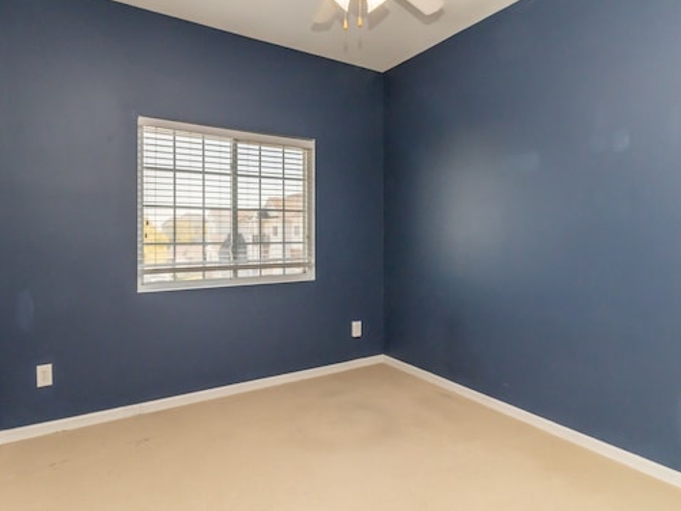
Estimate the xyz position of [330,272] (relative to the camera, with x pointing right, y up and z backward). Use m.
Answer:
(-0.08, -0.14, -3.66)

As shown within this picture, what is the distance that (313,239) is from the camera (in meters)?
3.57

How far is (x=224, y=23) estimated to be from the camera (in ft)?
9.88

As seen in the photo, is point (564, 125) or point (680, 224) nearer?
point (680, 224)

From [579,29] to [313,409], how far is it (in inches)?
111

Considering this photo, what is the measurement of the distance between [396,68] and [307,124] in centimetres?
98

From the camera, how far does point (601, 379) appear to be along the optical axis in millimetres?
2351

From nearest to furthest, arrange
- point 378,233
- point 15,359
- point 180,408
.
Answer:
1. point 15,359
2. point 180,408
3. point 378,233

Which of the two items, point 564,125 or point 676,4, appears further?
point 564,125

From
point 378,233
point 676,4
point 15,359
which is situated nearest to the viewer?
point 676,4

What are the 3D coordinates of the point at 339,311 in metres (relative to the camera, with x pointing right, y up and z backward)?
(-0.01, -0.49, -3.70)

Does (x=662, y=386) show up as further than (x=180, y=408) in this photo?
No

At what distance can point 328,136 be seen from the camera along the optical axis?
361 centimetres

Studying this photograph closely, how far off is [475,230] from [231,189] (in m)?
1.82

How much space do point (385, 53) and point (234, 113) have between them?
134cm

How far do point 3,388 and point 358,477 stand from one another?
2070mm

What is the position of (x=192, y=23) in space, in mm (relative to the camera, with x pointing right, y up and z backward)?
(-1041, 1629, -2984)

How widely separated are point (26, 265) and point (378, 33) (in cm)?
279

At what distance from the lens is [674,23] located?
2014 millimetres

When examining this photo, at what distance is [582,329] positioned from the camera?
2.43 metres

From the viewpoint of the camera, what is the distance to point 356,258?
3798 millimetres

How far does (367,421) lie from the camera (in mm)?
2709

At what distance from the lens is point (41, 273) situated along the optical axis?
8.29 ft
